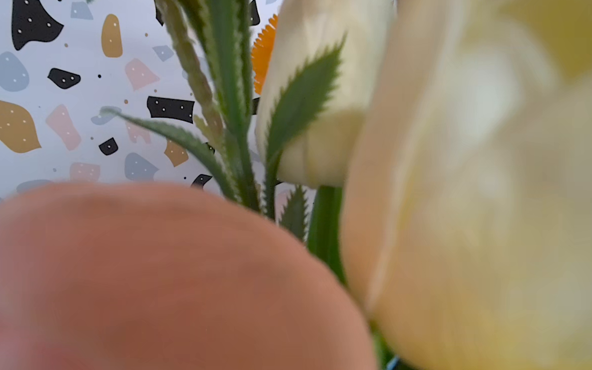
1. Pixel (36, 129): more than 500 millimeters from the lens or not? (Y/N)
N
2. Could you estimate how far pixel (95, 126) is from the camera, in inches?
12.7 inches
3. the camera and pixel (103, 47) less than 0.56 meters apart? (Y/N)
Y
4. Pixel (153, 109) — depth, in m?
0.348 meters
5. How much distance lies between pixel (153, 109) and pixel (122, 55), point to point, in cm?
5.5 centimeters
